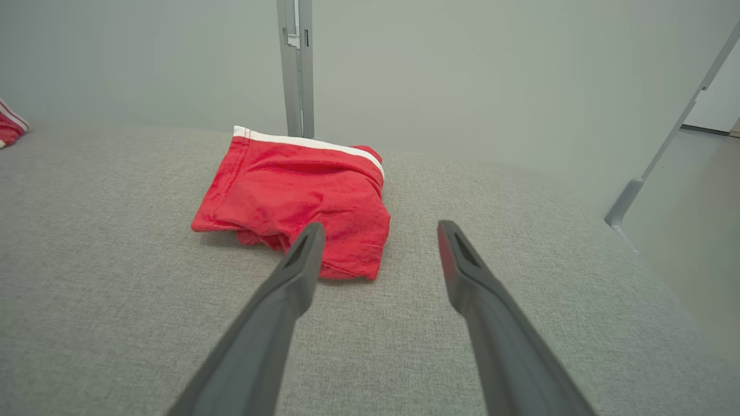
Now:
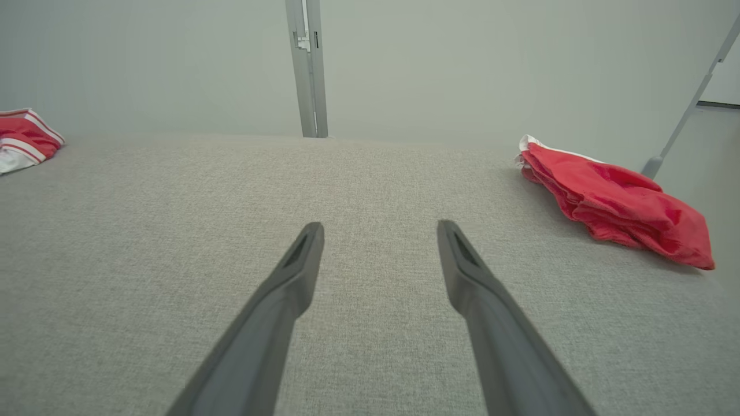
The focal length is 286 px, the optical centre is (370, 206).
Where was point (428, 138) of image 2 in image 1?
[415, 145]
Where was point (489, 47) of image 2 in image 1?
[481, 59]
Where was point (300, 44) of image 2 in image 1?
[290, 40]
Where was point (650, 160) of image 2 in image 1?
[631, 182]
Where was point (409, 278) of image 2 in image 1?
[377, 301]
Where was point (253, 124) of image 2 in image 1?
[237, 119]
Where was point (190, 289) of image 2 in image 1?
[139, 303]
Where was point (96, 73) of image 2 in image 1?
[74, 55]
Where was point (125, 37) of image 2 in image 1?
[106, 20]
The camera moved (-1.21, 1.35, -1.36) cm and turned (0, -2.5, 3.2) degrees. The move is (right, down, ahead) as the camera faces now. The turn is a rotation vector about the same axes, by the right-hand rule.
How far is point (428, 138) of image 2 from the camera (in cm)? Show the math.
Same point in image 1: (415, 145)
Lens distortion: small
Corrected for the turn = (415, 145) rotated by (0, 2.5, -3.2) degrees = (424, 142)
Parallax in x = 424 - 428 = -4 px, too small to triangulate
Depth ≈ 80.2 cm
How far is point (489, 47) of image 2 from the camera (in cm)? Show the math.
Same point in image 1: (481, 59)
Lens distortion: small
Corrected for the turn = (481, 59) rotated by (0, 2.5, -3.2) degrees = (487, 50)
Parallax in y = 50 - 47 = 3 px, too small to triangulate
Depth ≈ 66.6 cm
